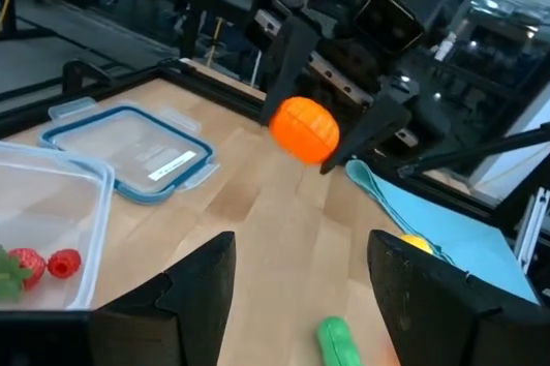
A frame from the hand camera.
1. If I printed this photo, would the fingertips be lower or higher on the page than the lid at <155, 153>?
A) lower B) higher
A
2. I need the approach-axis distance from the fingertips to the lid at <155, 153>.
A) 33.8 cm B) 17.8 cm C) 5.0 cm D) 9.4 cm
A
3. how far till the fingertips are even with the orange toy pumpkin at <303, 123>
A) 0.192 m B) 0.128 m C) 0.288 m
B
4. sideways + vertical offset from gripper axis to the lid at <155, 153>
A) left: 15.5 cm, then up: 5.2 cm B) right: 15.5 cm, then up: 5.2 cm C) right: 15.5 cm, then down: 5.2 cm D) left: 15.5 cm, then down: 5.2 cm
D
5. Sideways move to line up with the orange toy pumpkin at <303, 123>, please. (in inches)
Right: 0.6 in
